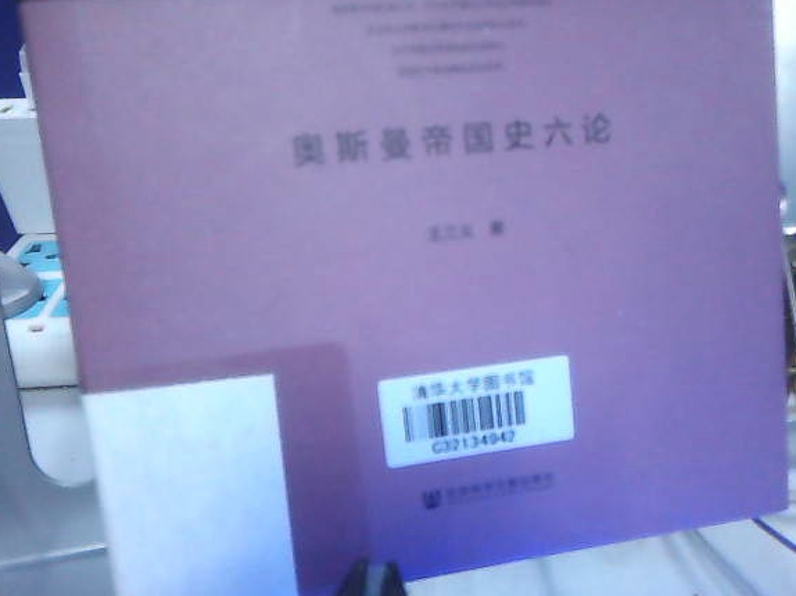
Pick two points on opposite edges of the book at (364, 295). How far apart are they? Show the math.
True size: about 13.9 cm
Opposite edges: (70, 308), (780, 279)
Size in the image = sqrt((780 - 70)^2 + (308 - 279)^2) = 711 px
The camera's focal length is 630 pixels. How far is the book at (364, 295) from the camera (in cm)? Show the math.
Distance = focal length * true size / size in the image = 630 * 13.9 / 711 = 12.3 cm
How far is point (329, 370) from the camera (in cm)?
12.0
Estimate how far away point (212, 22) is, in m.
0.114
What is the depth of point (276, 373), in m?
0.119
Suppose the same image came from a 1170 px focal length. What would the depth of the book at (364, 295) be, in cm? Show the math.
Distance = focal length * true size / size in the image = 1170 * 13.9 / 711 = 22.9 cm
